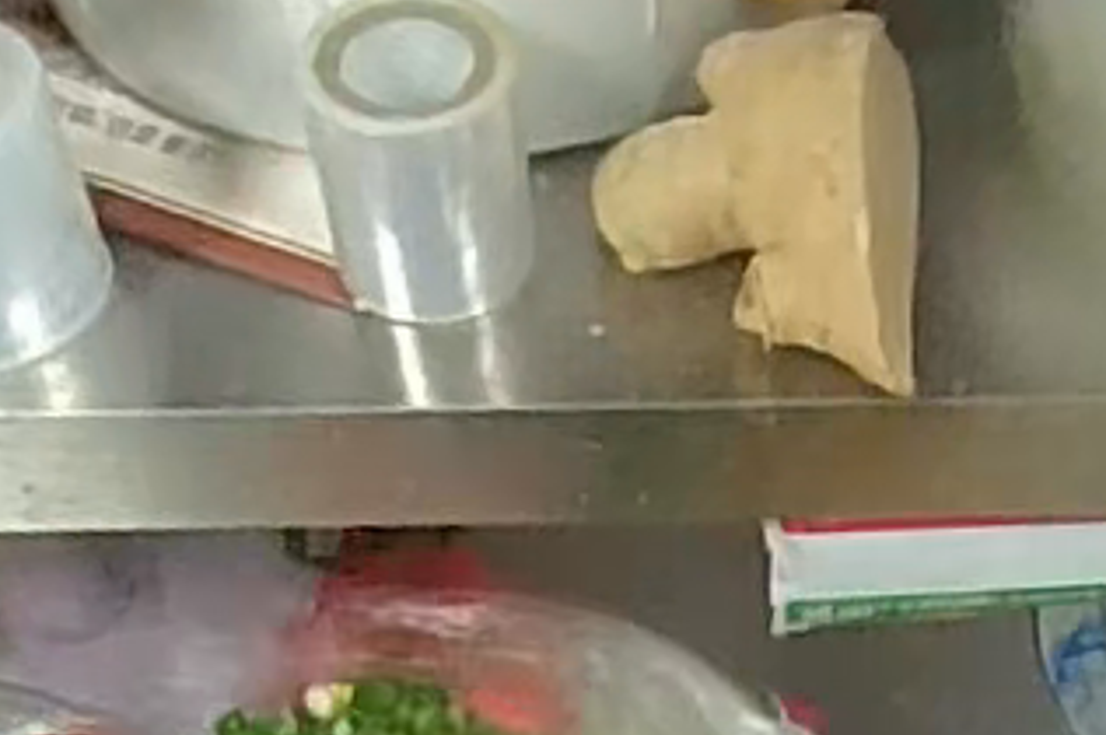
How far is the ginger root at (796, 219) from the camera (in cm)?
37.8
